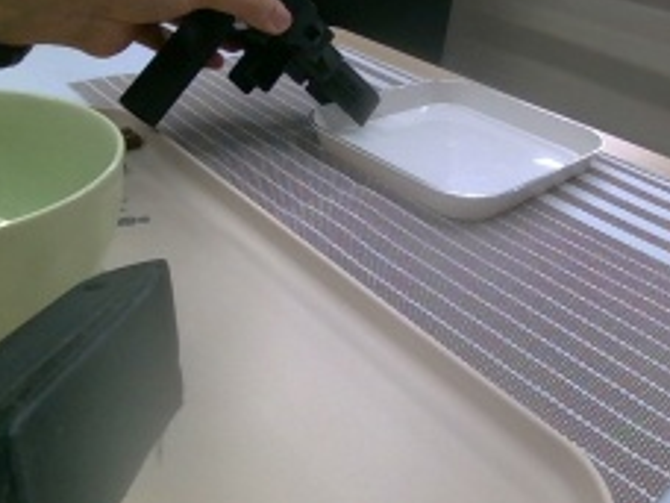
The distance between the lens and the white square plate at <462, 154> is 0.406m.
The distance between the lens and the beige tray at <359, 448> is 0.209m.
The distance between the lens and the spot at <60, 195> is 0.290m.
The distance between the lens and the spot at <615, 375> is 0.242m.
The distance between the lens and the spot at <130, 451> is 0.079m.
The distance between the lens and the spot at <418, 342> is 0.242m.
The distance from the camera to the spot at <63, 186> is 0.287m.
